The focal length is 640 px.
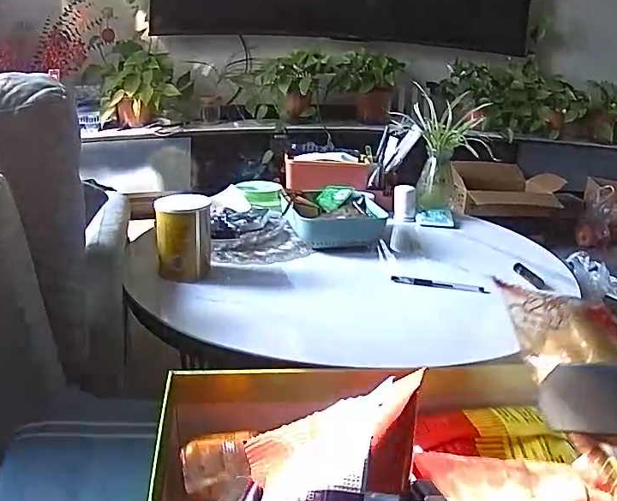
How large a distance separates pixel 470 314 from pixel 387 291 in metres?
0.12

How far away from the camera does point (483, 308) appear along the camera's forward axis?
83.4 centimetres

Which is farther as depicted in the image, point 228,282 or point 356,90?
point 356,90

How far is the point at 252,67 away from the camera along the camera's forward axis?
233.0 centimetres

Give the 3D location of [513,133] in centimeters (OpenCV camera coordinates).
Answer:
(79.0, -47.4, 239.6)

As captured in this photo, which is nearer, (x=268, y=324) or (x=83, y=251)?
(x=83, y=251)

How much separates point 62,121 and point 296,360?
0.35 metres

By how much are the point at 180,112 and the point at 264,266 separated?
141.3cm

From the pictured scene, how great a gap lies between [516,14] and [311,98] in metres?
0.96

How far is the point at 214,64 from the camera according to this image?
230.0 cm

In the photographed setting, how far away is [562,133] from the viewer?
2.46 meters

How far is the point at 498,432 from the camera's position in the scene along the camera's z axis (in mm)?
342

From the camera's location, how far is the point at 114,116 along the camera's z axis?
83.65 inches

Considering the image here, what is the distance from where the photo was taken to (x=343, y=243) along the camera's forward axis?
3.347ft

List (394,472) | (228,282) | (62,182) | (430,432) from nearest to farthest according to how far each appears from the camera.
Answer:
(394,472)
(430,432)
(62,182)
(228,282)

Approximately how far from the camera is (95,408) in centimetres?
42.5

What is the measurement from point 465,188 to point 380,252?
1.20 meters

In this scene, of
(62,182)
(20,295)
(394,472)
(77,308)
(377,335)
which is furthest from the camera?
(377,335)

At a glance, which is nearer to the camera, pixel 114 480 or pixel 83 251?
pixel 114 480

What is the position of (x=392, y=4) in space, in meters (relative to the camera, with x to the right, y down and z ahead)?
(0.307, -0.944, 2.313)

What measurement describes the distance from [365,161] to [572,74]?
5.898 ft

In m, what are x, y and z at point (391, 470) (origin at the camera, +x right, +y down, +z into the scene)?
(0.017, 0.045, 0.125)

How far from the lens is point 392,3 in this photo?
2.31 meters
